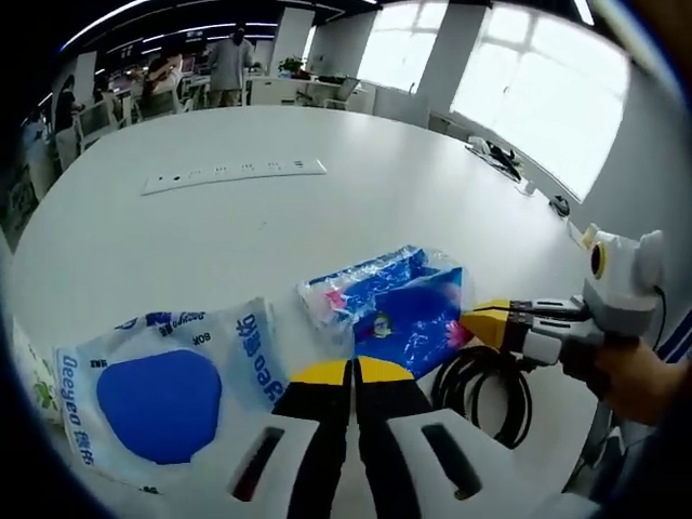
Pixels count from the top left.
**Determine whether the white bench at column 323, row 215 is positioned at a distance of less than 500 millimetres from the camera.**
yes

**Determine whether the blue packet at column 396, row 314 is positioned at a distance of less than 70 millimetres from the camera.**
no

**Determine whether point column 466, row 377 is positioned at a distance of less than 75 millimetres from the camera.**
no

**Determine whether point column 482, row 253 is positioned at a distance of less than 400 millimetres from the camera.**
yes

**Determine whether point column 402, row 262 is positioned at a distance of less than 95 millimetres from the camera.**
no

**Determine whether point column 275, row 142 is positioned at a distance of less than 900 millimetres from the camera.**
yes

**Is the distance from the camera to point column 233, row 241 smaller than the distance from the camera to point column 298, row 197?**
yes

**From point column 402, row 262, how far is the blue packet at column 396, row 314 in mm? A rough figure will do. Use a full sentence.**
The Euclidean distance from point column 402, row 262 to the blue packet at column 396, row 314 measures 59 millimetres.

